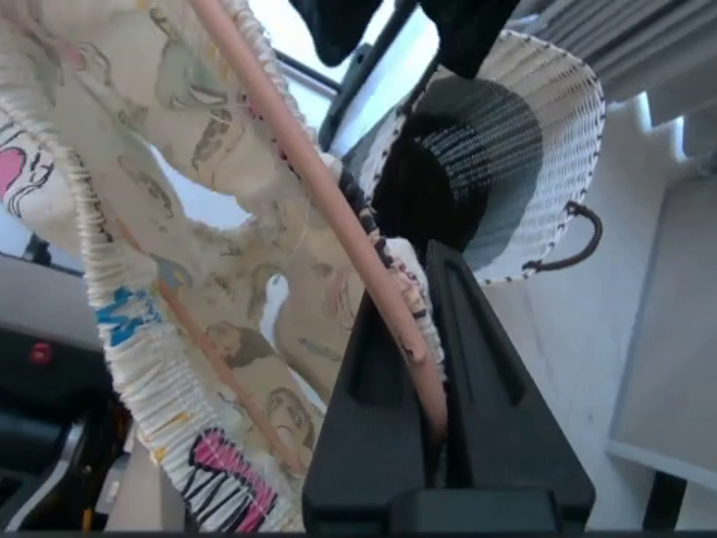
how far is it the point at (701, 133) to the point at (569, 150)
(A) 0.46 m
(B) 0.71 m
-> B
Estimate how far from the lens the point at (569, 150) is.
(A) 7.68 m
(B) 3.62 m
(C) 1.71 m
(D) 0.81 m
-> D
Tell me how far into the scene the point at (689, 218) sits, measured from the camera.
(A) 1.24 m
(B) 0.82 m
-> A
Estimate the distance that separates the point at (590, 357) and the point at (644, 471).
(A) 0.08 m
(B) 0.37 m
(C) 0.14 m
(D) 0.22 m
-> B
